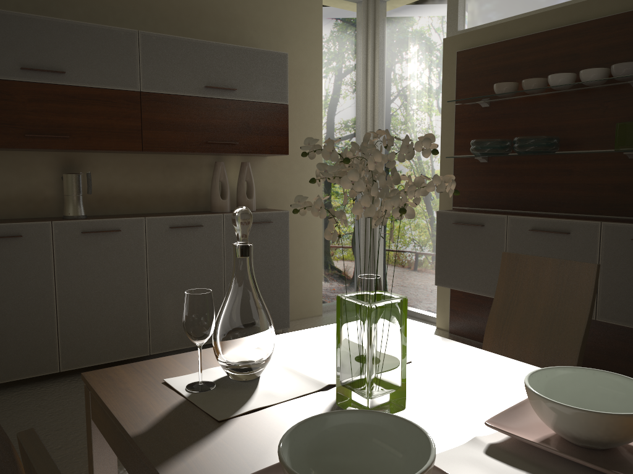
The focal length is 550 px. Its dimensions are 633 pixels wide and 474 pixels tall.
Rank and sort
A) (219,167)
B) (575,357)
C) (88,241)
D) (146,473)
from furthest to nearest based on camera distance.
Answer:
(219,167), (88,241), (575,357), (146,473)

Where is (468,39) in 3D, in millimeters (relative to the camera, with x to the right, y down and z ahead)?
(1167, -1524, 4217)

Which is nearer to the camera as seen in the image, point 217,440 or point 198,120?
point 217,440

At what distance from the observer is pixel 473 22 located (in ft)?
14.1

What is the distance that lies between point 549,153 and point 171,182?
2.65 meters

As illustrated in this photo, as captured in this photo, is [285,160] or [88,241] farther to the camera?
[285,160]

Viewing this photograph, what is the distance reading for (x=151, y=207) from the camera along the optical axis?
4082mm

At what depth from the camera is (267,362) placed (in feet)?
4.42

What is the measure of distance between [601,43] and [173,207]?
3106mm

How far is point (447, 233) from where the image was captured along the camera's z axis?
4007mm

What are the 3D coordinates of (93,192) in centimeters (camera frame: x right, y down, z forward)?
(-156, -31, 384)

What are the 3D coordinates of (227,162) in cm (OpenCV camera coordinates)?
(-71, -60, 441)

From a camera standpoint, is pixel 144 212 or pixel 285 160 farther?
pixel 285 160

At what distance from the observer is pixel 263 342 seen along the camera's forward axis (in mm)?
1315

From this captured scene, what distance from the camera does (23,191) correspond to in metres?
3.59

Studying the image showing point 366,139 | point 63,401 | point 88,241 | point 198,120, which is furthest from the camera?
point 198,120

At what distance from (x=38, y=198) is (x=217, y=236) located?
3.98ft

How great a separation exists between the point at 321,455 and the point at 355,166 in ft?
1.82

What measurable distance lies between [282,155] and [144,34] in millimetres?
1515

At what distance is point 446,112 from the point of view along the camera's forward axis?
444 centimetres

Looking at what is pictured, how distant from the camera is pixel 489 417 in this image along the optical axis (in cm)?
115

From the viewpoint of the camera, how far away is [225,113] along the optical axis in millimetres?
3992

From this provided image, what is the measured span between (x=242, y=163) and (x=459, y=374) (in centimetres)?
317
